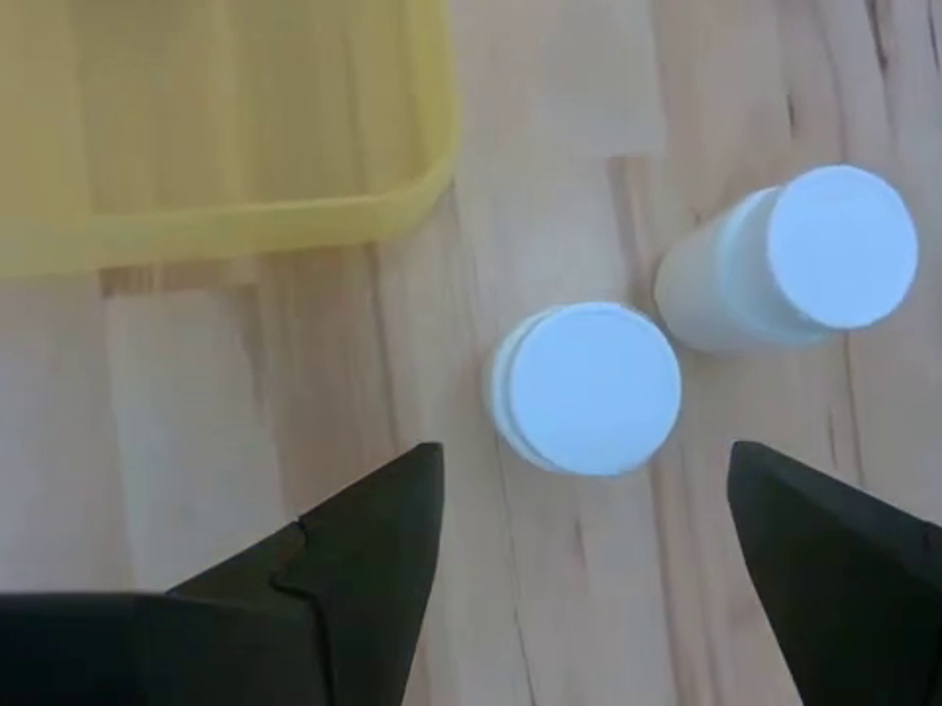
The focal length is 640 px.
- Quick one: in the hand's frame, is the upright bottle located at (x=585, y=385) up or down from the tool line, and how far? I need it in centimeters.
= up: 0.6
- What distance along the pointing axis separates the jaws from the upright bottle located at (x=585, y=385)? I need it in centimeters. Number only.
= 2.2
